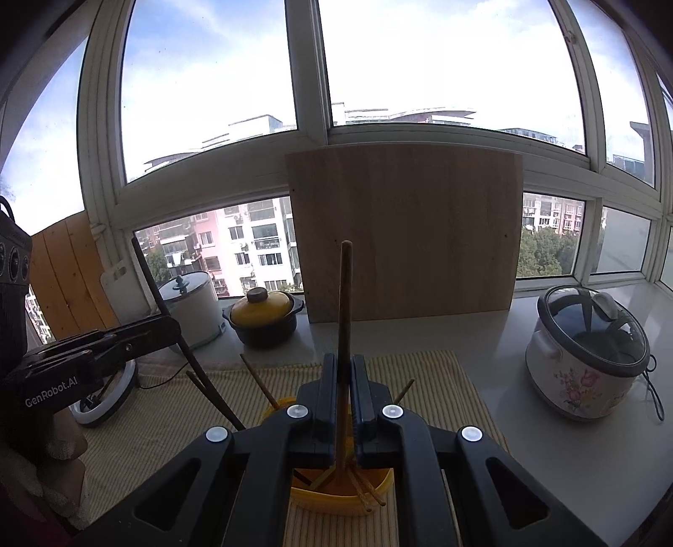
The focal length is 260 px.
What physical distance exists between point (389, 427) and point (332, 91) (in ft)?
2.238

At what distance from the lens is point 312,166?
507mm

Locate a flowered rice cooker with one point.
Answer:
[585,358]

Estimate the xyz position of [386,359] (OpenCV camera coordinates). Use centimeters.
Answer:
(9.5, 13.4, 50.7)

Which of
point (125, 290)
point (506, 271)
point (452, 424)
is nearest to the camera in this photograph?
point (452, 424)

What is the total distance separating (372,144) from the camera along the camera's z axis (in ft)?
1.584

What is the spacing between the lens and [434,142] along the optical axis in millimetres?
479

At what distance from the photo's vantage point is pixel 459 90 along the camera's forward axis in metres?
0.473

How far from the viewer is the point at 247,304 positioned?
575 millimetres

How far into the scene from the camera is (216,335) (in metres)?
0.631

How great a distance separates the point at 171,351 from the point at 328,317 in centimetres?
43.8

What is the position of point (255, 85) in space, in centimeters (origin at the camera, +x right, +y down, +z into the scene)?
(-20.4, -50.8, 46.1)

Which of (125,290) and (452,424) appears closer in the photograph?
(452,424)

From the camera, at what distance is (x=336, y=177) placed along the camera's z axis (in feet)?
1.692

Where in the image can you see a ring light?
(105, 396)

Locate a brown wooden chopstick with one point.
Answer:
(346, 295)

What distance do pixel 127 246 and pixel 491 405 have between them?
3.555 feet

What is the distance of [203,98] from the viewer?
18.44 inches

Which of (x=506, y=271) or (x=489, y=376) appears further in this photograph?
(x=506, y=271)

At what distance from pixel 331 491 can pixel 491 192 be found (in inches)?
26.05
